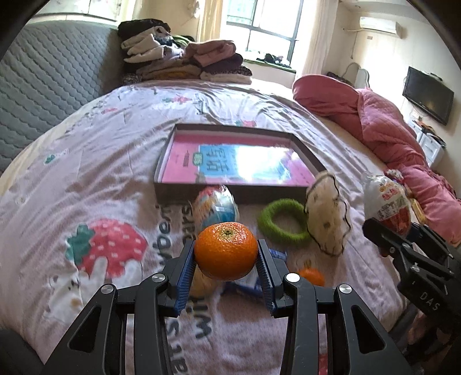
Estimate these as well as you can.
Should a planner that only sees the right half of the picture be able to grasp the white pouch?
(1) yes
(2) no
(1)
Which vertical edge of the picture, right or left, is furthest from the white pouch?
(1) right
(2) left
(2)
If the two objects were slid sideways until they lined up along the camera's line of sight, which would block the other from view, the white pouch or the orange tangerine near (226,253)?
(1) the orange tangerine
(2) the white pouch
(1)
If I tell someone to run a cable straight from the camera to one object, which needs more cable, the white pouch or the orange tangerine near (226,253)?
(1) the white pouch
(2) the orange tangerine
(1)
